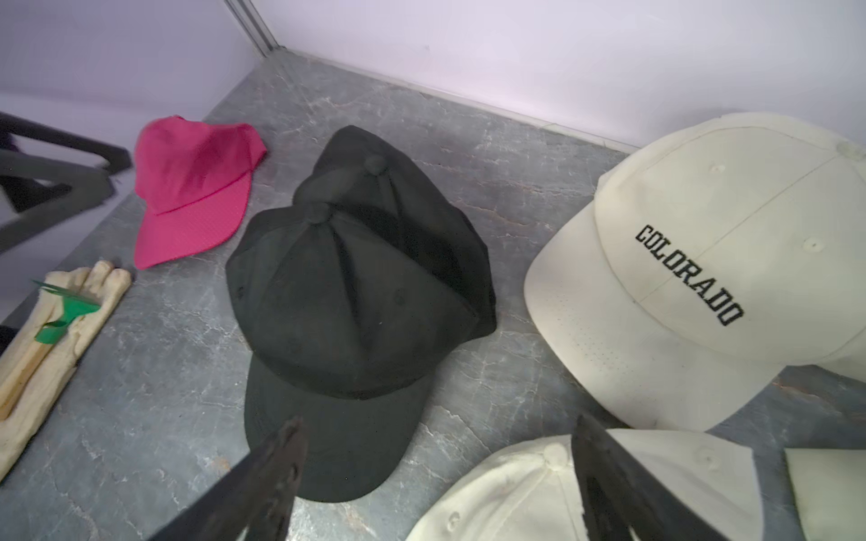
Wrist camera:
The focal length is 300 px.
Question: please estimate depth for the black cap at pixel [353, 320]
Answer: 16.1 cm

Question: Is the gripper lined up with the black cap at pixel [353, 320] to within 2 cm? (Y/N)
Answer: N

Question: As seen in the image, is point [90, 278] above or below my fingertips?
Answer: above

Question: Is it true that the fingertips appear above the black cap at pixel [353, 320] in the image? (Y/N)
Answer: N

